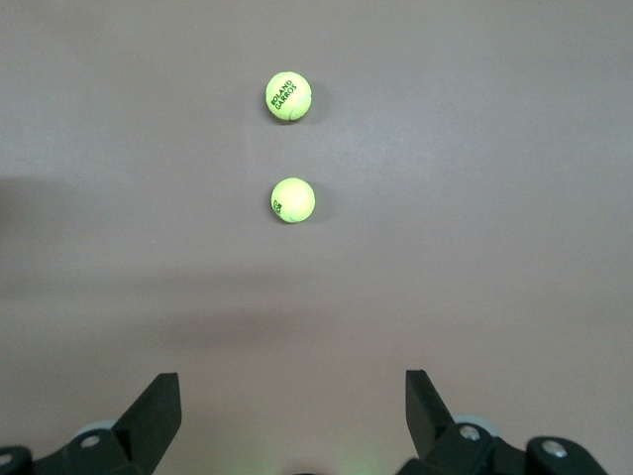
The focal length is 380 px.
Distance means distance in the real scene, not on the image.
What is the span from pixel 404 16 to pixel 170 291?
580 millimetres

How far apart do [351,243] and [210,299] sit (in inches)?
9.88

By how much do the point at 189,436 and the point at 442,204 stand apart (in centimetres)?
58.4

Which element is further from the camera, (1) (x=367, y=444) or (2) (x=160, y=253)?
(1) (x=367, y=444)

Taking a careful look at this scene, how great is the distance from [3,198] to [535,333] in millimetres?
910

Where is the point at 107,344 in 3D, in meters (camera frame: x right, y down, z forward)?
(-0.350, 0.179, 0.638)

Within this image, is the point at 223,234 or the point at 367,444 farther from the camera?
the point at 367,444

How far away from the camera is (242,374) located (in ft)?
2.128

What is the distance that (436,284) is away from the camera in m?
0.643

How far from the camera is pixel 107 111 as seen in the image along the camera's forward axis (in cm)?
60.4

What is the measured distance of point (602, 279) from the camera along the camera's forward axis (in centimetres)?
64.9

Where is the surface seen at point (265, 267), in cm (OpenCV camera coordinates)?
(-8.3, 4.9, 63.3)

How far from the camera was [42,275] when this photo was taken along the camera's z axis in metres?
0.624

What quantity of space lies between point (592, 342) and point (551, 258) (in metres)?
0.171

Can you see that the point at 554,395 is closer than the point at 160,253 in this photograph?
No

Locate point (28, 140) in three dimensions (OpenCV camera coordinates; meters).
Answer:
(-0.457, -0.154, 0.604)

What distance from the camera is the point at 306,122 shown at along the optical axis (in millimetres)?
614

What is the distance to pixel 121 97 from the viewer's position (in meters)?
0.602

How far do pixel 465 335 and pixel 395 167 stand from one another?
0.311 m

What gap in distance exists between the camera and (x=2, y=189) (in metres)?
0.610

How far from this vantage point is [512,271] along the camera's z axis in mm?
644
